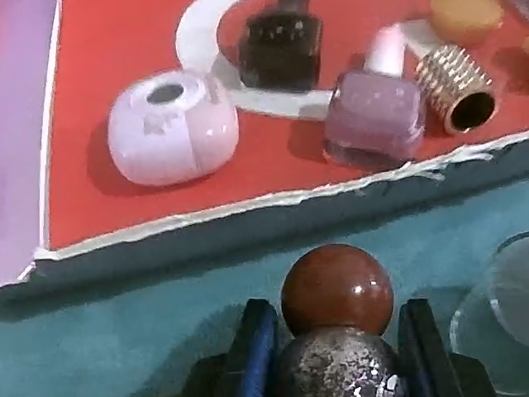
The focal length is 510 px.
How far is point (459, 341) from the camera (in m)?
0.15
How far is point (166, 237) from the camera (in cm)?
12.3
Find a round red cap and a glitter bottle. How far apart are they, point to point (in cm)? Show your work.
Round red cap: pixel (337, 298), depth ≈ 10.8 cm
Glitter bottle: pixel (340, 393), depth ≈ 9.3 cm
Gap across the image ≈ 1.6 cm
Depth gap = 10.8 − 9.3 = 1.5 cm
Total distance = √(gap across the image² + depth gap²) = √(1.6² + 1.5²) = 2.2 cm
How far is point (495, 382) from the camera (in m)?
0.14
